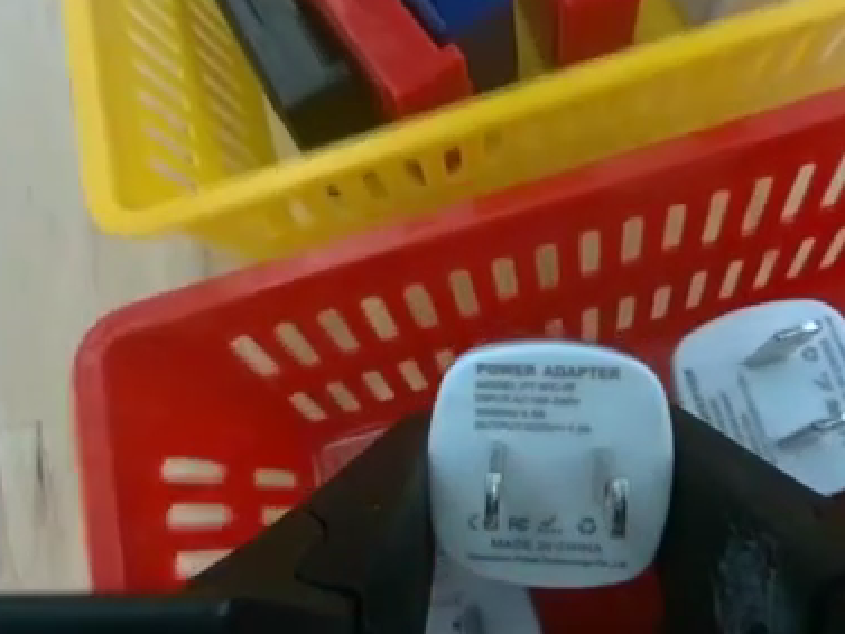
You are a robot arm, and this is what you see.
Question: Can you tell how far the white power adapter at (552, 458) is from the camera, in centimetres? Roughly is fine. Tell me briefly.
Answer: It's about 9 cm away.

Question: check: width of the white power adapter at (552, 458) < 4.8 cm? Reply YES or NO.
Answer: YES

